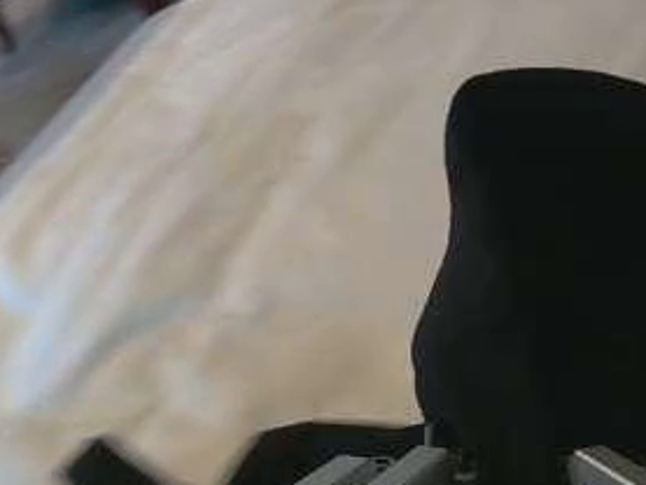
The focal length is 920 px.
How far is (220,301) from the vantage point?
59.3cm

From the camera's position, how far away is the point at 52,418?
1.898 feet

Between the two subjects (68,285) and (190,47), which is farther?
(190,47)

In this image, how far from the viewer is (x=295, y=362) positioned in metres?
0.523

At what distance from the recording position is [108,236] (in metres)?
0.714

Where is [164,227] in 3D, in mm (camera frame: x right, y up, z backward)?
(-111, 11, -677)

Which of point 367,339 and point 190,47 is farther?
point 190,47

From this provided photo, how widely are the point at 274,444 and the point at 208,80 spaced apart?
0.480 meters

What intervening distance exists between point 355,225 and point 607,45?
0.208 meters

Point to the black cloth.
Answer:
(614, 225)

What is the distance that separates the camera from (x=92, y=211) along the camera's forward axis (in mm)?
768

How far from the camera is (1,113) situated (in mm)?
3375

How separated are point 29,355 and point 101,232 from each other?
11.7cm

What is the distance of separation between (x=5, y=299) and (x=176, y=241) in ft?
0.540

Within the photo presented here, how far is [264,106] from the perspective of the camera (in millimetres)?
767

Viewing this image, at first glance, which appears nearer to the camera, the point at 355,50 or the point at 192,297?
the point at 192,297

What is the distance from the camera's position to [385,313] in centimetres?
51.3

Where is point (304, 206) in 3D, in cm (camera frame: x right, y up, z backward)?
(-1.1, 2.4, -62.6)
